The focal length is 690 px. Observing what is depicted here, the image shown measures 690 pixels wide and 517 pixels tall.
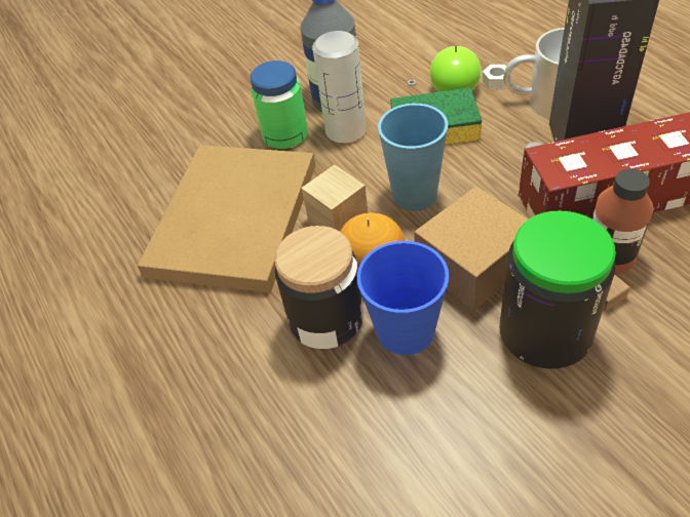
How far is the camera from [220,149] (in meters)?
0.868

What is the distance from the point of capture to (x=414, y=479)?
594 millimetres

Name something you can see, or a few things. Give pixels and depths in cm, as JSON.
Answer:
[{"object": "jar", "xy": [556, 288], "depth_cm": 55.9}, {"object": "box", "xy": [473, 244], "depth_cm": 68.4}, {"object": "cup", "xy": [404, 288], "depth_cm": 69.0}]

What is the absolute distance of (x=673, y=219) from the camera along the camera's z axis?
0.752 m

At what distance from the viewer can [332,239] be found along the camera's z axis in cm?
63.8

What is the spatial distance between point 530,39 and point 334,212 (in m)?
0.454

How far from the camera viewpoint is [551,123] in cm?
85.4

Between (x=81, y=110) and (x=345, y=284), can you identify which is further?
(x=81, y=110)

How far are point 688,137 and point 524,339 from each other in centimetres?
30.0

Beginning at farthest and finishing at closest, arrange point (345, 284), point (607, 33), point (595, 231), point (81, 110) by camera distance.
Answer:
point (81, 110)
point (607, 33)
point (345, 284)
point (595, 231)

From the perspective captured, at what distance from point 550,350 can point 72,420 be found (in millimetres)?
454

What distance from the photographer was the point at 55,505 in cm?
61.1

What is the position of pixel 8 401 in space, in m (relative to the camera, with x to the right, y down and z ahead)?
(-0.333, 0.142, 0.685)

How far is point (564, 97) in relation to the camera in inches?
30.96

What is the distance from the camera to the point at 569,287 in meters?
0.554

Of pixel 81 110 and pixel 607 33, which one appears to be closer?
pixel 607 33

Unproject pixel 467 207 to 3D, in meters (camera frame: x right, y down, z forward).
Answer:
(0.127, -0.053, 0.716)

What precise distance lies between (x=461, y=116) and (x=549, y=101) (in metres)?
0.114
